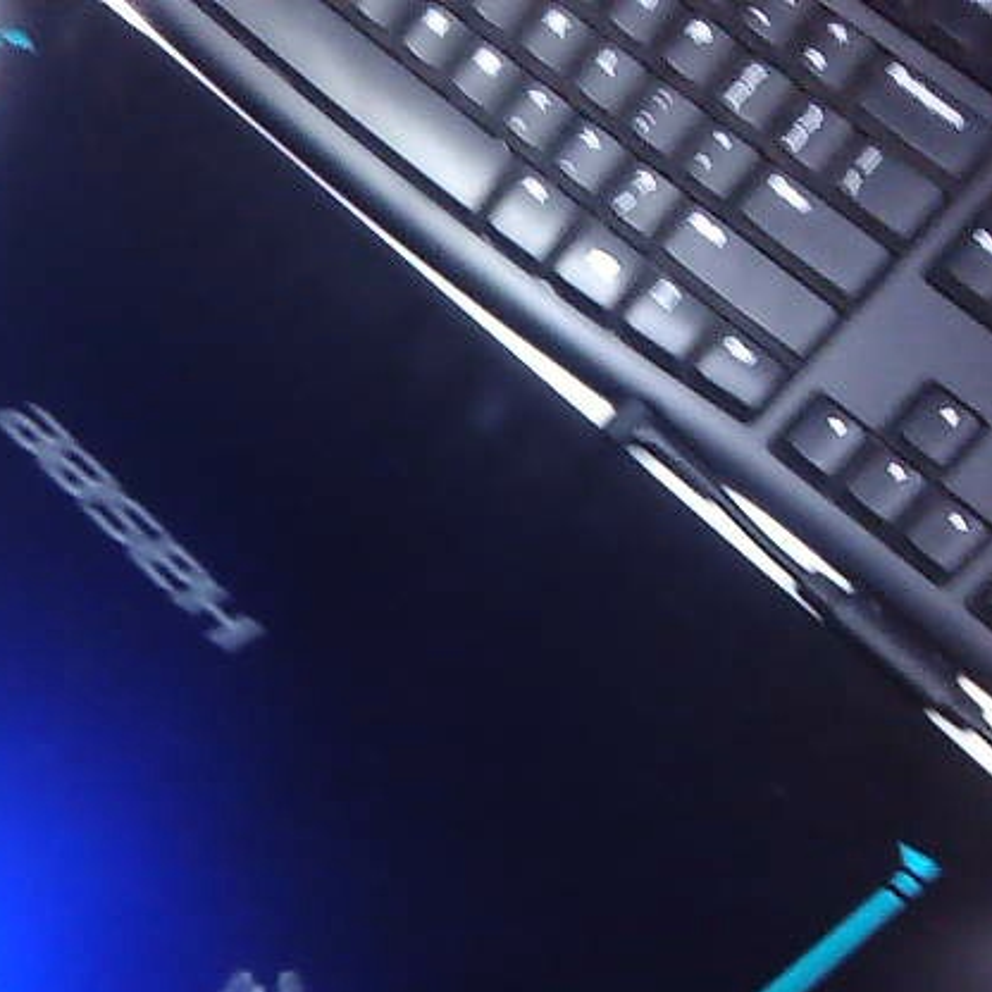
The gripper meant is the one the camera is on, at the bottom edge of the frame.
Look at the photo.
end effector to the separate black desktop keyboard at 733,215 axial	236 millimetres.
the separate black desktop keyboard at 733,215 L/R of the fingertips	Right.
